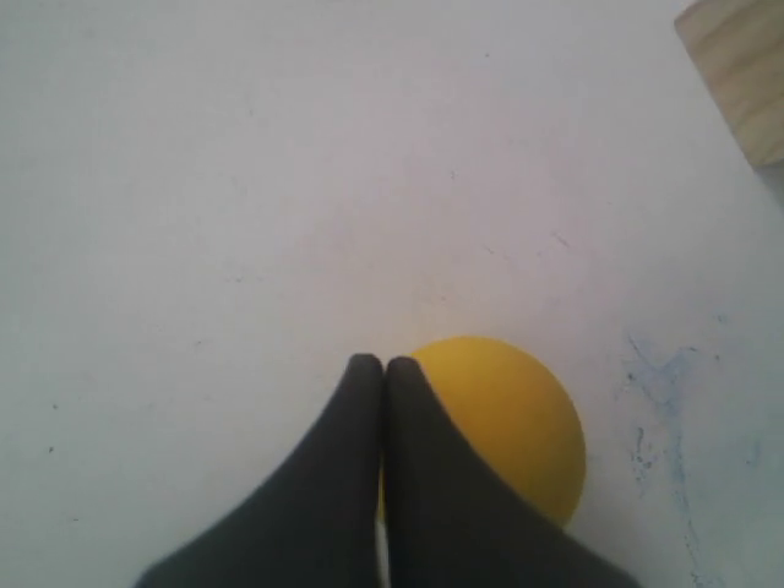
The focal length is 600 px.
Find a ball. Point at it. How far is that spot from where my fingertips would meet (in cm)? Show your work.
Where the fingertips would meet: at (387, 429), depth ≈ 12.0 cm
Ball: at (521, 423), depth ≈ 14.6 cm
Forward = object depth − fingertip depth = 14.6 − 12.0 = 2.6 cm
Right of the fingertips ≈ 3.2 cm
Down from the fingertips ≈ 0.5 cm
Distance = √(forward² + right² + down²) = √(2.6² + 3.2² + 0.5²) = 4.2 cm
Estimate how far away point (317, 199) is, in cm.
20.2
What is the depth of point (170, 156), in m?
0.198
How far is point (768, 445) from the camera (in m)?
0.213
